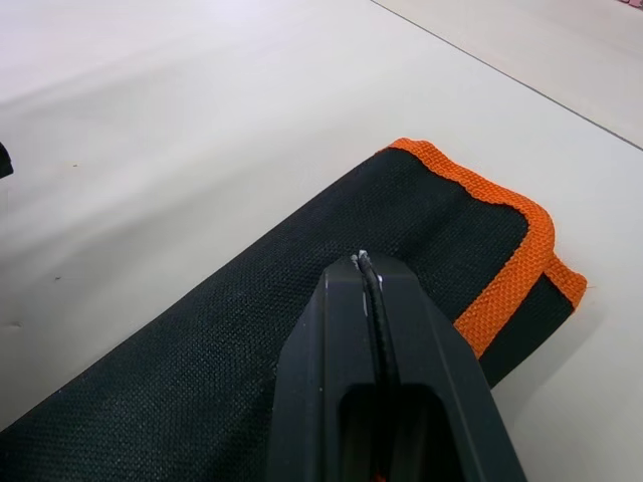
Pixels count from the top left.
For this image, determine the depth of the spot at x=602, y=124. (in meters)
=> About 0.162 meters.
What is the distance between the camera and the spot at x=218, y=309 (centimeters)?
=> About 9.8 centimeters.
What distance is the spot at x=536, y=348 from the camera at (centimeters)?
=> About 9.6 centimeters.
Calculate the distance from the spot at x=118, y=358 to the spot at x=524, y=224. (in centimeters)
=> About 11.5 centimeters.
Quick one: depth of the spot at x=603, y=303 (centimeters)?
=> About 11.0 centimeters.
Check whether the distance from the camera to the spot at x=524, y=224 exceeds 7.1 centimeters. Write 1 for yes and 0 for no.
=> 1
